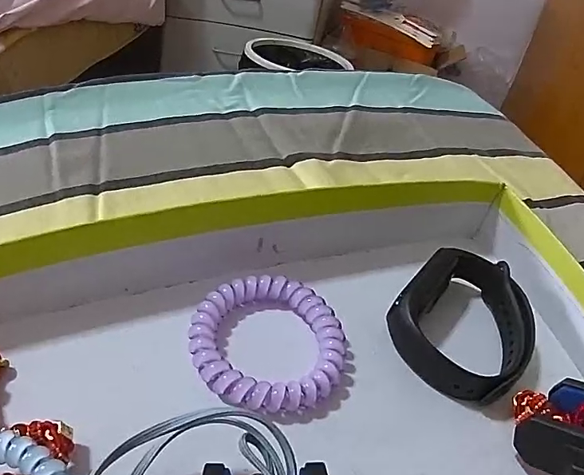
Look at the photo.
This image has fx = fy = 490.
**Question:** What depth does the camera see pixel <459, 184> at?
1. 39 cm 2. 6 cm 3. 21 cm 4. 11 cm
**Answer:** 3

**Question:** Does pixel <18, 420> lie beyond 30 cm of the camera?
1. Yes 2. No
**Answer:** 2

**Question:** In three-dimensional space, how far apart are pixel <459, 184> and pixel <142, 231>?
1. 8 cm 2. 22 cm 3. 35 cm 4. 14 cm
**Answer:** 4

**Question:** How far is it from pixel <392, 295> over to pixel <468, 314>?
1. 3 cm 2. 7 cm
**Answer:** 1

